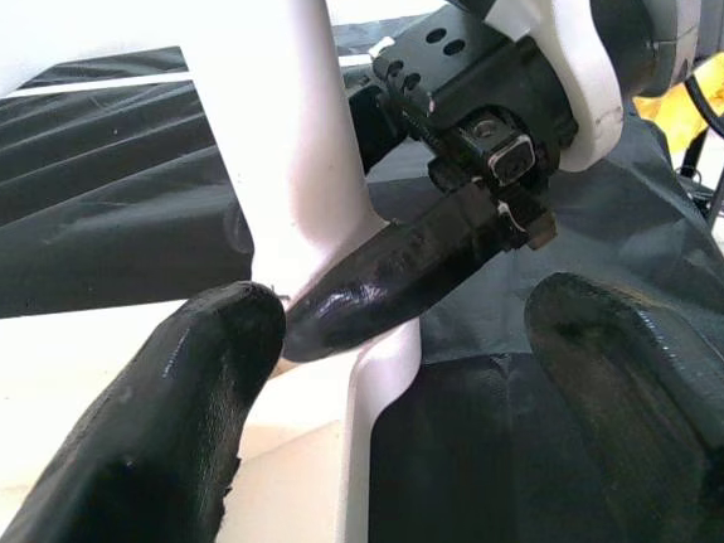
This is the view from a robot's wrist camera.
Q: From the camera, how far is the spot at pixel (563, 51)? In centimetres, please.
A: The depth is 11.5 cm.
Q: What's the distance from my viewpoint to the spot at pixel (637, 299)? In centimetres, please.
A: Around 7.5 cm.
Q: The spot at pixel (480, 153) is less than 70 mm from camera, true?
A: No.
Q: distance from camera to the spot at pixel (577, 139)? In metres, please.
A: Roughly 0.132 m.
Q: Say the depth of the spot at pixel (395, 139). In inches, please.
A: It's roughly 6.7 in from the lens.
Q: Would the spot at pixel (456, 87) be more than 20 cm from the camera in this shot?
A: No.
